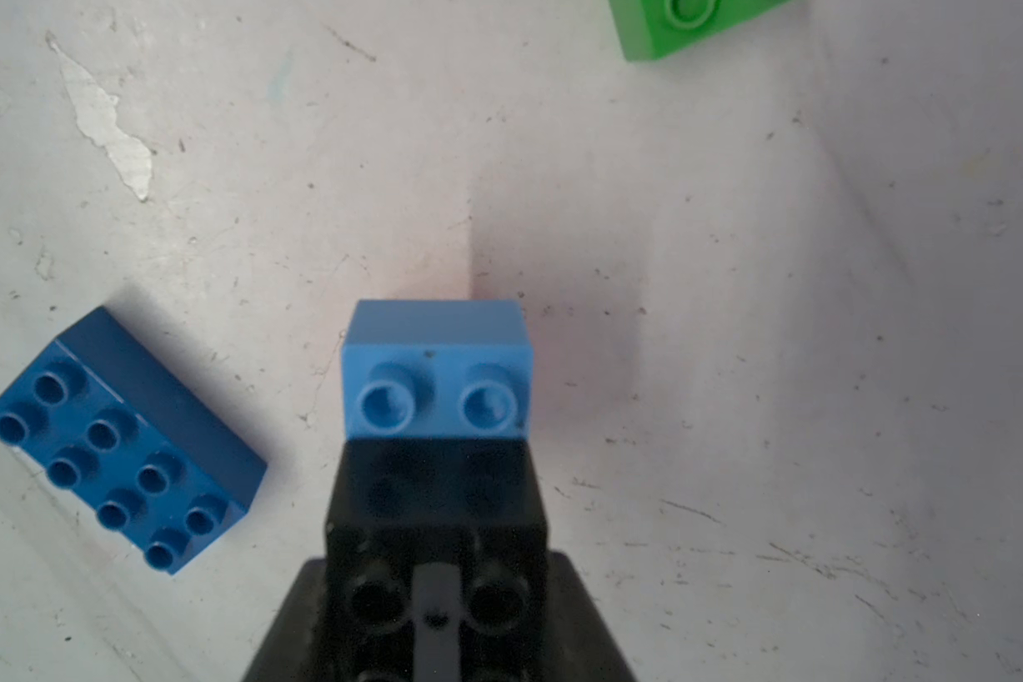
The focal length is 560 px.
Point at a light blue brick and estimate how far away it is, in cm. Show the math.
Location: (436, 361)
Opposite edges: (342, 369), (532, 368)
Apparent size = sqrt((532 - 342)**2 + (369 - 368)**2) = 190 px
Real size ~ 3.1 cm
Distance = focal length * real size / apparent size = 560 * 3.1 / 190 = 9.1 cm
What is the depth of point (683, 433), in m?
0.16
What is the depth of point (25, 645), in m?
0.19
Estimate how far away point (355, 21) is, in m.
0.13
